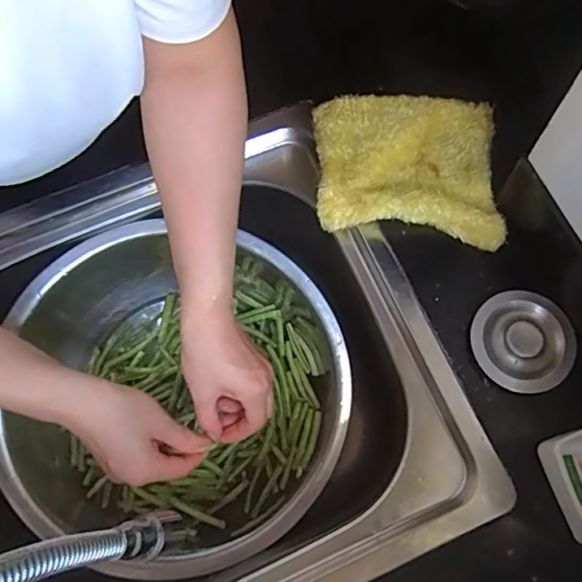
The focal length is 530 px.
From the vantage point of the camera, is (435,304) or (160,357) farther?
(160,357)

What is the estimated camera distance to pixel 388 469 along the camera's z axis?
634 millimetres

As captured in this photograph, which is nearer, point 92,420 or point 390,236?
point 92,420

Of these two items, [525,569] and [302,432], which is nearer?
[525,569]

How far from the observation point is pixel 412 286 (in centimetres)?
45.8

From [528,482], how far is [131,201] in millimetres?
429

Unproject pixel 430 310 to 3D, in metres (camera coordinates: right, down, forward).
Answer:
(0.121, 0.017, 0.448)

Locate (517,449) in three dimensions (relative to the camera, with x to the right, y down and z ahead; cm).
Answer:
(17.9, 12.5, 40.7)

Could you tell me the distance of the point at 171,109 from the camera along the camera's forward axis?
15.91 inches

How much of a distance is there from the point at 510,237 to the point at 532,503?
21.7 centimetres

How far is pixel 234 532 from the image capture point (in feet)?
1.748

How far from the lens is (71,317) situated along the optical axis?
59.0cm

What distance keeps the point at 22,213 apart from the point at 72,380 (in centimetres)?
18.4

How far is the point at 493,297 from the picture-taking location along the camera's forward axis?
0.435 metres

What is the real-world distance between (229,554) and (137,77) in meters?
0.435

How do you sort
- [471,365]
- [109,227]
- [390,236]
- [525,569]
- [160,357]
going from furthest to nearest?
1. [160,357]
2. [109,227]
3. [390,236]
4. [471,365]
5. [525,569]

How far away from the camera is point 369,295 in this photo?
478mm

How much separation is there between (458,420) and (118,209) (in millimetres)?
367

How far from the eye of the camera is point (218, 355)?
1.418 feet

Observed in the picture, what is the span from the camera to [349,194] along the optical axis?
1.529ft

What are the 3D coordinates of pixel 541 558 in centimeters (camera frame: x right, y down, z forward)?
(18.1, 19.3, 37.4)

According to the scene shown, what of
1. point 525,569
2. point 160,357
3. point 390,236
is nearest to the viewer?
point 525,569

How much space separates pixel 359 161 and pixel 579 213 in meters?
0.195
